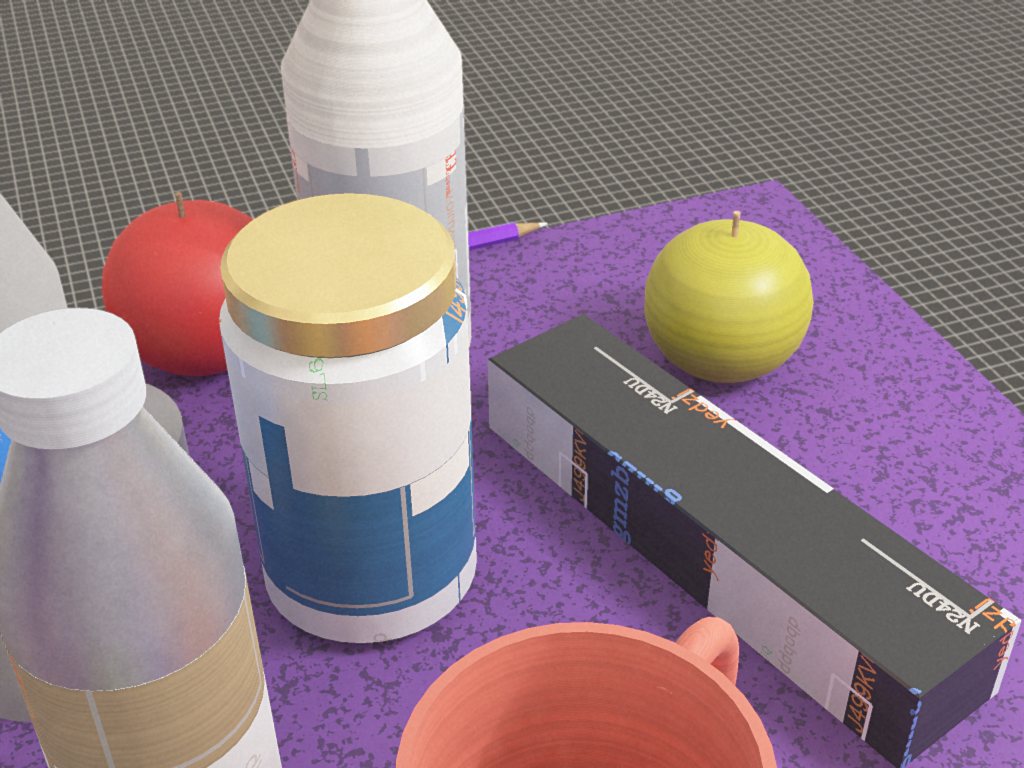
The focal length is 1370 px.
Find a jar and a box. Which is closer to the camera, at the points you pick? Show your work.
Jar: pixel (353, 412), depth ~ 37.8 cm
Box: pixel (755, 538), depth ~ 43.1 cm
Comparison: 37.8 < 43.1
Closer to the camera: jar
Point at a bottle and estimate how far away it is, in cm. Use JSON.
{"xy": [119, 566], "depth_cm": 28.4}
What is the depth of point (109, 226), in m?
1.925
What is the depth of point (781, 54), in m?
2.341
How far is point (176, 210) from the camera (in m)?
0.531
